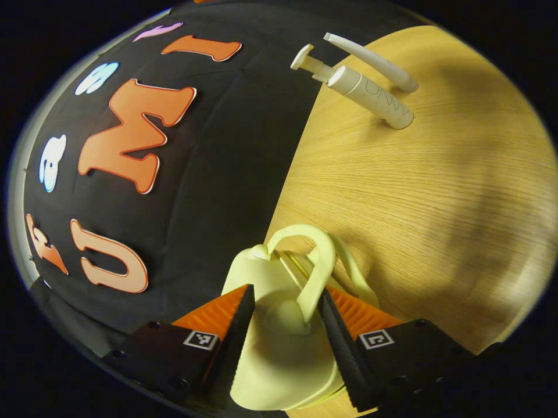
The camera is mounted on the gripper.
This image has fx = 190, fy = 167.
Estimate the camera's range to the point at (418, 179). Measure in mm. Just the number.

172

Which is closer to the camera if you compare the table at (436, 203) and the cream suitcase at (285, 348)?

cream suitcase

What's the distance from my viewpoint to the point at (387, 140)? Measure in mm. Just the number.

230

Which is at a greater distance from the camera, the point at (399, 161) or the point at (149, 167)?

point at (149, 167)

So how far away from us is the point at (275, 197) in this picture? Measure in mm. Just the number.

621

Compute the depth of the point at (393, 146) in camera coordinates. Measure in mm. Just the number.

218

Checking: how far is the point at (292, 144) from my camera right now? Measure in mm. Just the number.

605

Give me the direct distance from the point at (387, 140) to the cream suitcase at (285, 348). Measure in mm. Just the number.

311

